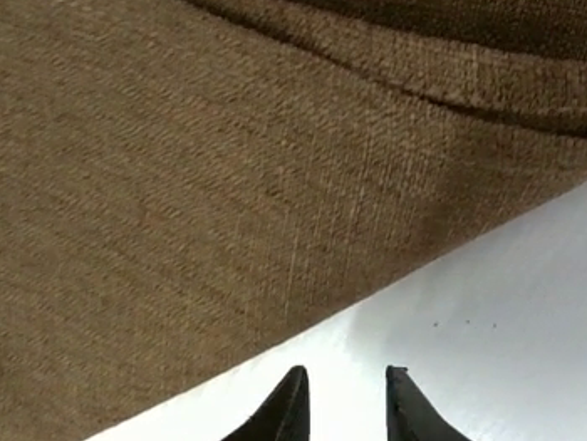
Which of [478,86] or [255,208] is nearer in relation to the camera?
[478,86]

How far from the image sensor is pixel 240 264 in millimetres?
151

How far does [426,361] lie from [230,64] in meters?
0.085

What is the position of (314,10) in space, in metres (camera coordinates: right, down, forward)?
(0.004, -0.038, 0.124)

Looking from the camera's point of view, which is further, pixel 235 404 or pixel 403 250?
pixel 235 404

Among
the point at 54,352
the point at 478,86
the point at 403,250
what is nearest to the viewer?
the point at 478,86

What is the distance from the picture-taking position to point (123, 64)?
0.143 metres

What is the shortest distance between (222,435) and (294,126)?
10.5 centimetres

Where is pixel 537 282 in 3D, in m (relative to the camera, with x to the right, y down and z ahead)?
(0.055, 0.014, 0.143)

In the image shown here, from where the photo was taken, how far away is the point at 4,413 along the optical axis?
195 mm

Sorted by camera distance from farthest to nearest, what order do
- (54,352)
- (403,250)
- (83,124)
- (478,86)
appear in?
(54,352) > (83,124) > (403,250) > (478,86)

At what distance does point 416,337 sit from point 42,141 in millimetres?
100

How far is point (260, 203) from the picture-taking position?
14.2 centimetres

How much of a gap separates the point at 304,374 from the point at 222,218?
4.1cm

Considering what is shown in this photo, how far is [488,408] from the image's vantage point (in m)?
0.163

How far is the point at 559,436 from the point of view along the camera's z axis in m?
0.162

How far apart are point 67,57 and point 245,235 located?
0.053m

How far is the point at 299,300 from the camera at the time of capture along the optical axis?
149 millimetres

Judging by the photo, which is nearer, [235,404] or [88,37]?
[88,37]

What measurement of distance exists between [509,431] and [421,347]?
35mm

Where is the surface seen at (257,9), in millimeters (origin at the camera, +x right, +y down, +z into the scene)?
(-6, -39, 126)

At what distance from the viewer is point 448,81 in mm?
112

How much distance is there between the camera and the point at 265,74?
0.424ft
